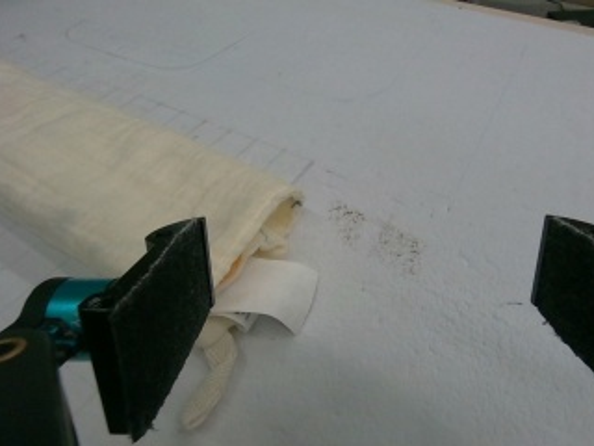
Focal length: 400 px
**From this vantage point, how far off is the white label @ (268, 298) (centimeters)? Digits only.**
16.1

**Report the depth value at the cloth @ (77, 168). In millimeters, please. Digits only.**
196

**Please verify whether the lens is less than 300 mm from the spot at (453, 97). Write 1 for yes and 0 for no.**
1

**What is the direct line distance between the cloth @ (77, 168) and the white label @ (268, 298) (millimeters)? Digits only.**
112

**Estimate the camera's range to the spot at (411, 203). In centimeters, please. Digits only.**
19.7

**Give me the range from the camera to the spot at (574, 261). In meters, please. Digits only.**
0.081

